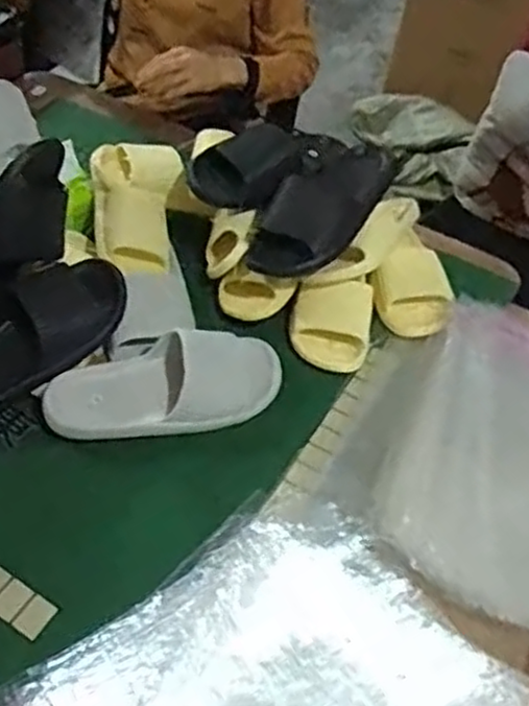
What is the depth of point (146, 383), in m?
0.869
